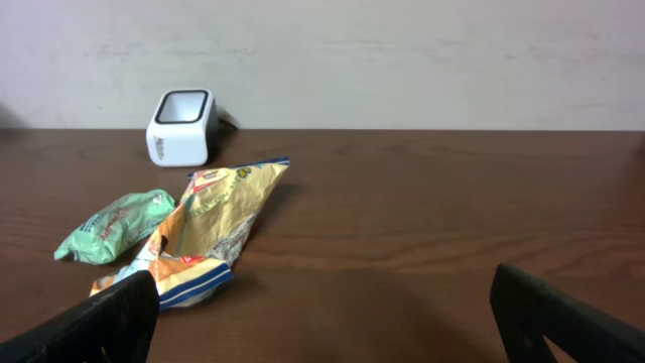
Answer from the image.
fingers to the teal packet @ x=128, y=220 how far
The fingertips are 31.8 centimeters from the teal packet @ x=128, y=220.
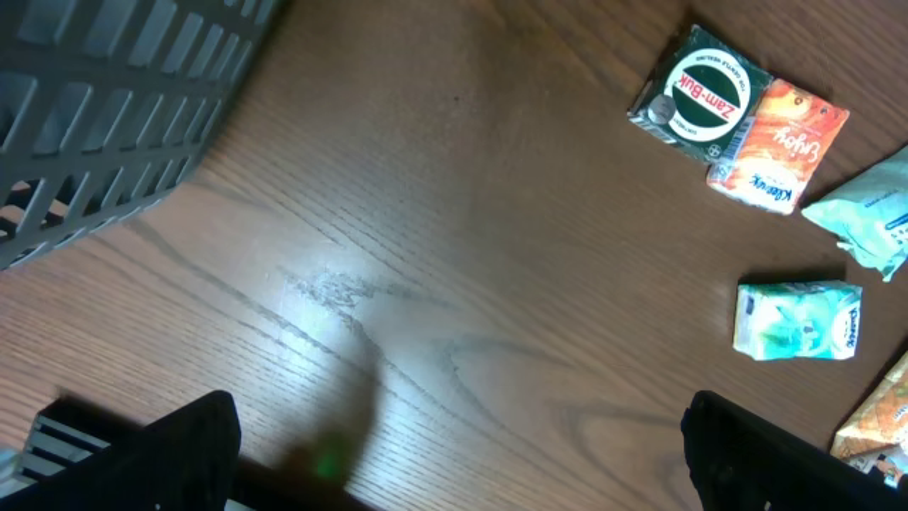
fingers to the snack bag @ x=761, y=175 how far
The fingertips are 29.3 centimeters from the snack bag @ x=761, y=175.
